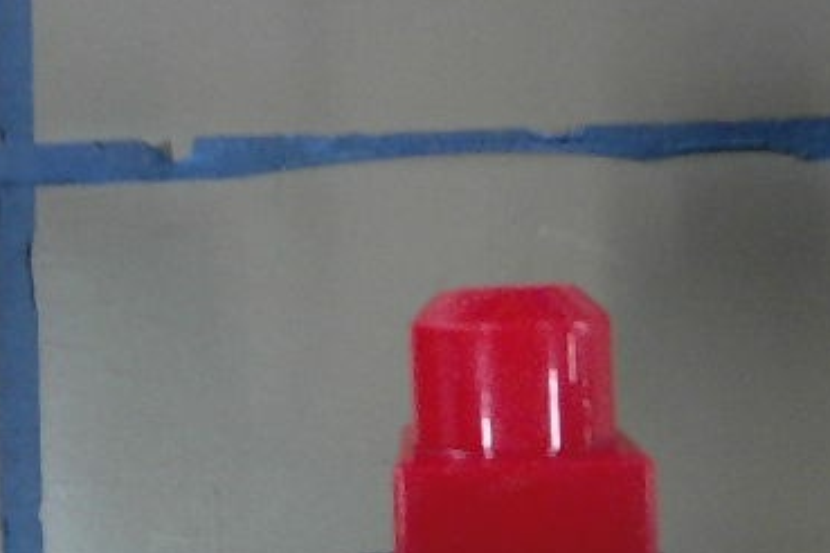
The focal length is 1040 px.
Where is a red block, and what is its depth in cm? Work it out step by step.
Position in the image: (527, 551)
Edge pixels: (398, 537), (654, 527)
Apparent size = sqrt((654 - 398)^2 + (537 - 527)^2) = 256 px
Real size ≈ 3.0 cm
Distance = focal length * real size / apparent size = 1040 * 3.0 / 256 = 12.2 cm
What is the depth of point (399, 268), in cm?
23.9
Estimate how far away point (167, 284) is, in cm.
24.0
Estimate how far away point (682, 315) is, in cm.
23.9
